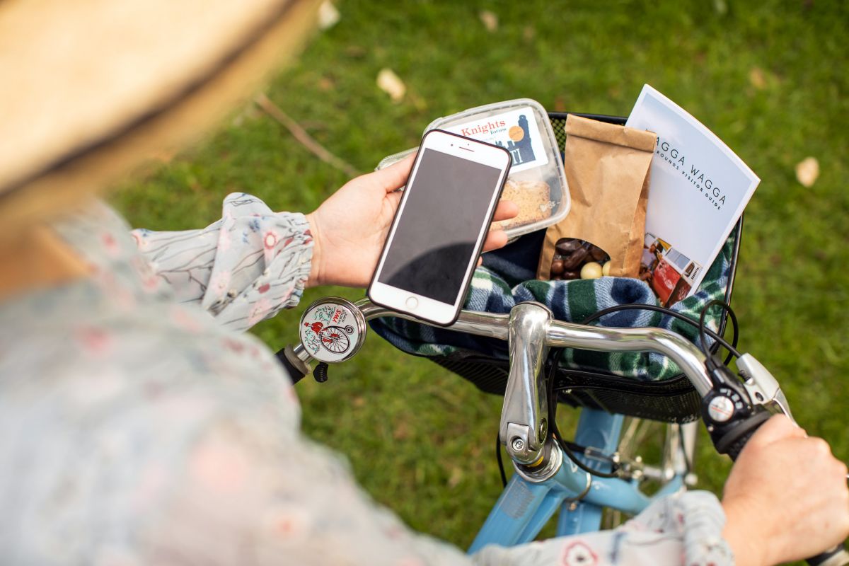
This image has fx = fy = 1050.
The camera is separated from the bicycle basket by 89 cm.
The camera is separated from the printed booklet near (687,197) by 88 cm.
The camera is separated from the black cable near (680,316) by 82 cm.
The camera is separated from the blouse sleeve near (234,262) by 86 cm.
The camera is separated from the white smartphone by 90 cm.
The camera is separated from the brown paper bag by 92 cm.
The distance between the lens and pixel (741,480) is 75 cm.
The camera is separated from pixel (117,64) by 51 cm.
